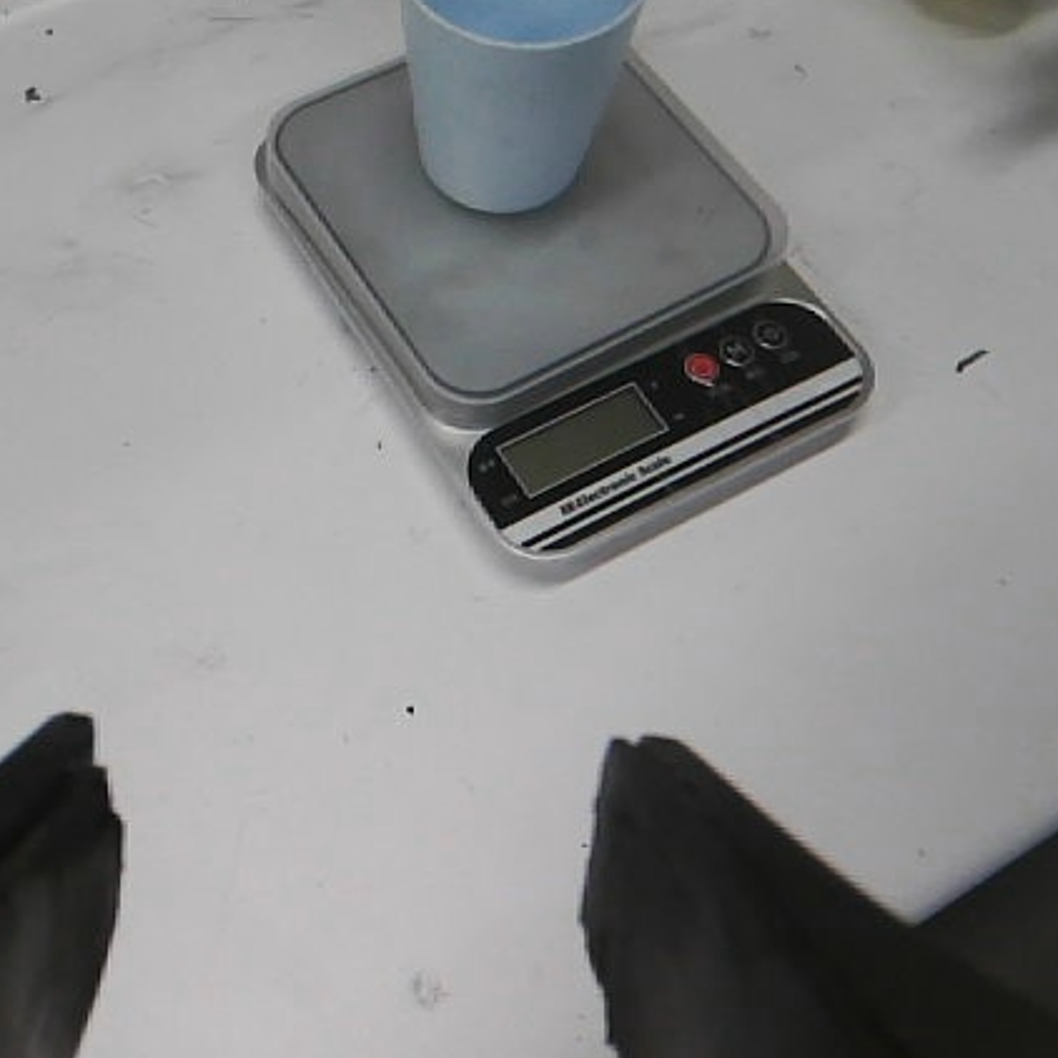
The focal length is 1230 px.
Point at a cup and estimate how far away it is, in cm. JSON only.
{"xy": [510, 61], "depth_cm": 34.9}
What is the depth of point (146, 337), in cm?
44.7
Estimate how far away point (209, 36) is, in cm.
51.7
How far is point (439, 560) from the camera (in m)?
0.404
